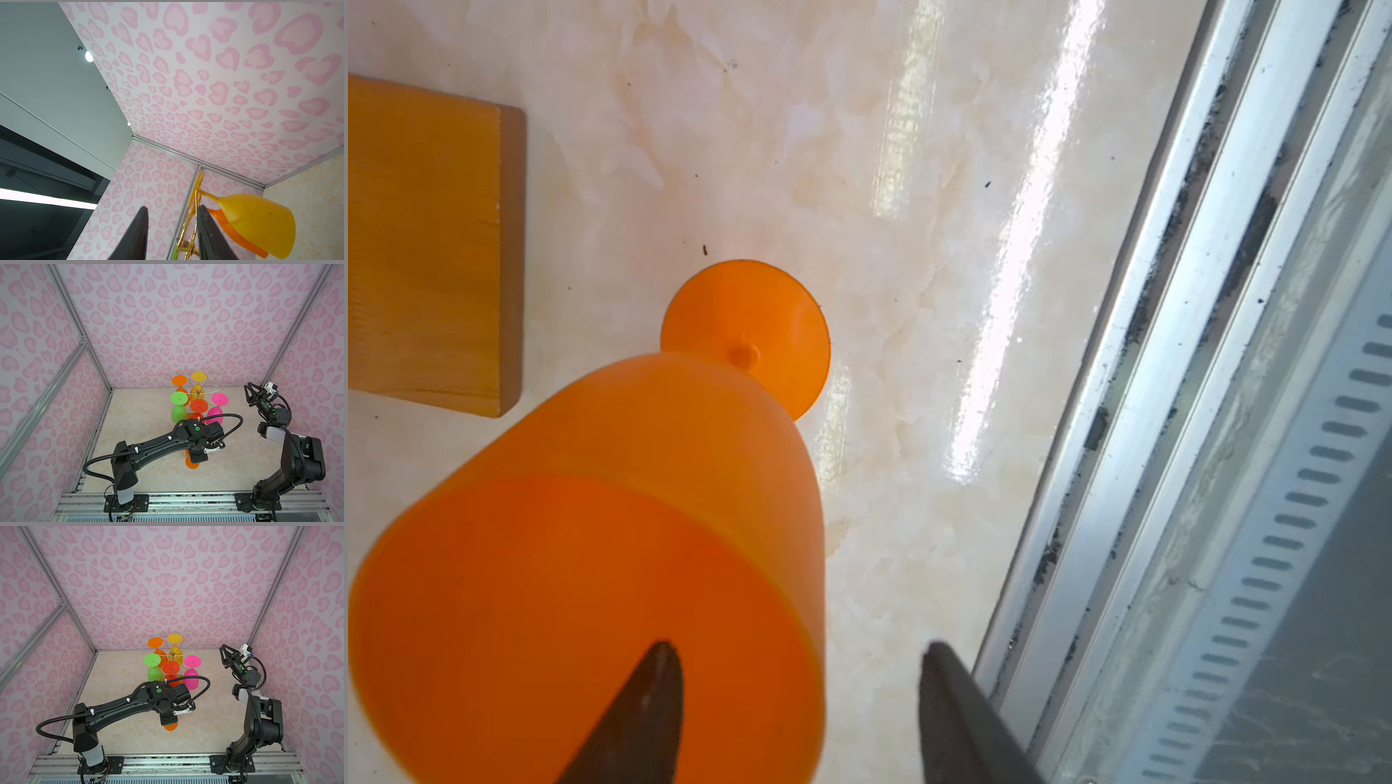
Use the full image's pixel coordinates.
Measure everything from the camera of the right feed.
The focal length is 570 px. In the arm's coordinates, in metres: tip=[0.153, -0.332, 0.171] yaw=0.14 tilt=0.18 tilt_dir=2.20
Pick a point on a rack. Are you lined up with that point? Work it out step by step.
Rack: pixel (357, 266)
Where the gripper would land: (790, 680)
Offset right in the picture ≈ -0.186 m
Offset up in the picture ≈ 0.039 m
Picture right, in the arm's axes = (cos(yaw), sin(yaw)) = (cos(0.14), sin(0.14)) = (0.990, 0.140)
Picture up, in the arm's axes = (-sin(yaw), cos(yaw)) = (-0.140, 0.990)
Move = offset right × picture right + offset up × picture up = -0.186 × (0.990, 0.140) + 0.039 × (-0.140, 0.990) = (-0.190, 0.013) m
Goal = tip + move = (0.153, -0.332) + (-0.190, 0.013) = (-0.037, -0.319) m
Length of the move = √((-0.190)² + 0.013²) = 0.190 m
Lined up (within 0.02 m)? 0.190 ≥ 0.02, so no
